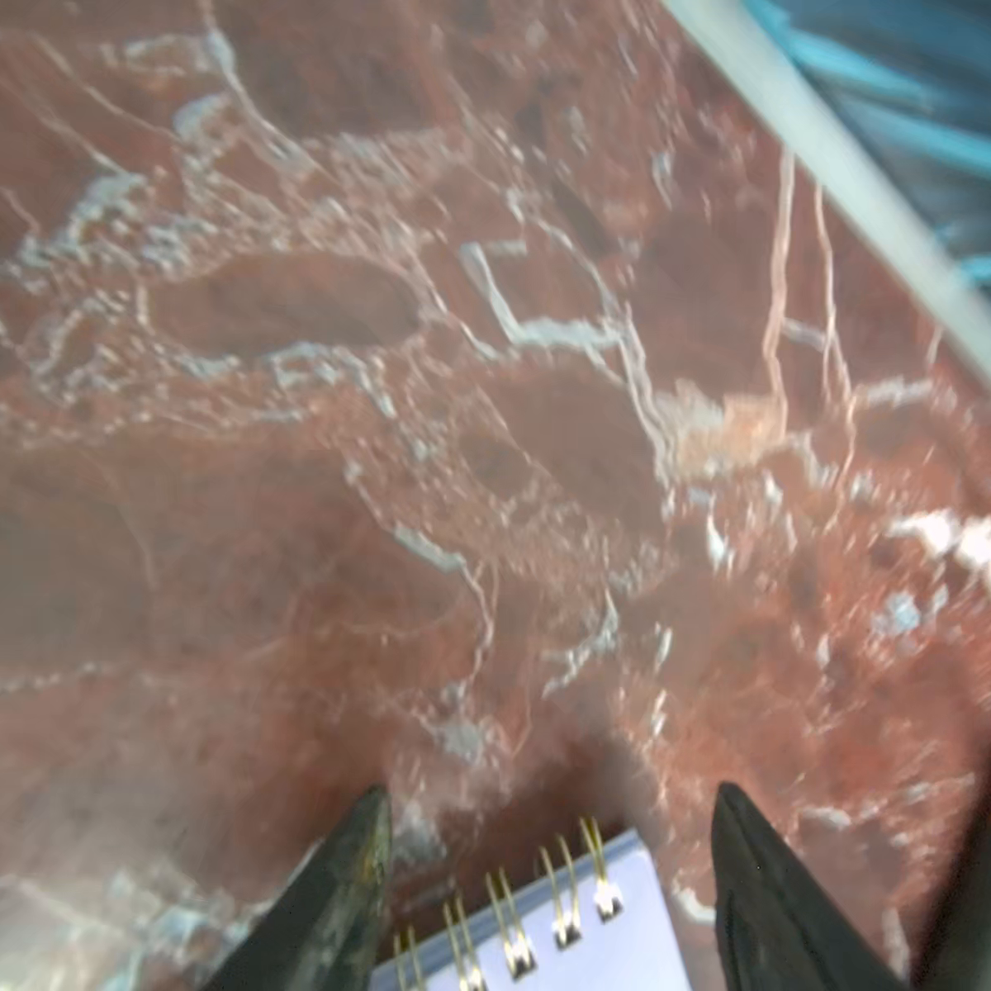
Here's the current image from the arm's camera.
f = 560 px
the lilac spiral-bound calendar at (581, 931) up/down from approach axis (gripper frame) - Down: 0.02 m
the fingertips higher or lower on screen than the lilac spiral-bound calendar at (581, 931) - Higher
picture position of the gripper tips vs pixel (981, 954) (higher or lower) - Higher
